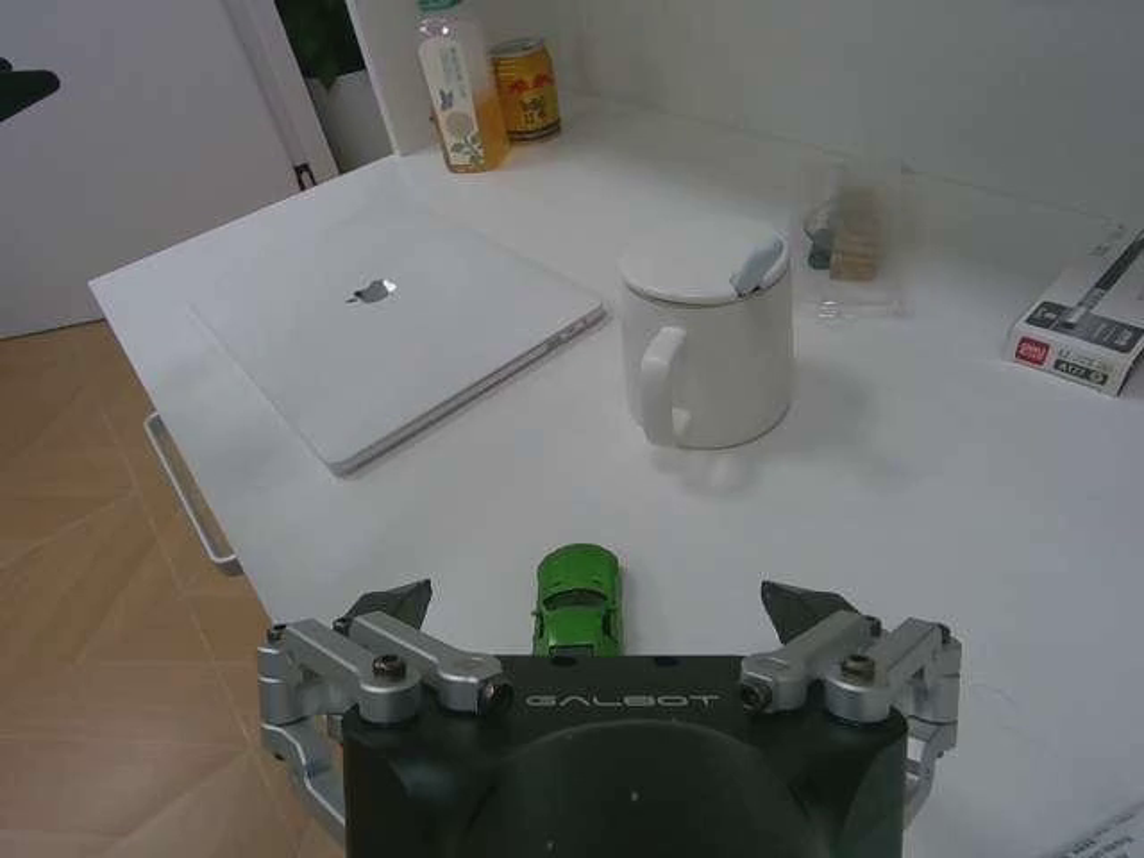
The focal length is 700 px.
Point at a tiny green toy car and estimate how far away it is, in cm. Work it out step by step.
Location: (576, 603)
Endpoints: (537, 600), (621, 600)
Apparent size = 621 - 537 = 84 px
Physical size ~ 3.6 cm
Distance from the camera = focal length * physical size / apparent size = 700 * 3.6 / 84 = 30.0 cm
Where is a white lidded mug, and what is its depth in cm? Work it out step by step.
Location: (706, 349)
Endpoints: (701, 225), (710, 448)
Apparent size = sqrt((710 - 701)**2 + (448 - 225)**2) = 223 px
Physical size ~ 11.6 cm
Distance from the camera = focal length * physical size / apparent size = 700 * 11.6 / 223 = 36.4 cm
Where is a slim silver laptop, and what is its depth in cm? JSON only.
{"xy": [397, 329], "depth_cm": 49.5}
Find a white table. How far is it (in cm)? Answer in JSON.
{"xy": [930, 519], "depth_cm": 32.7}
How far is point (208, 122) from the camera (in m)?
2.156
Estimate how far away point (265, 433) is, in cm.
45.0
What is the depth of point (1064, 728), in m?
0.252
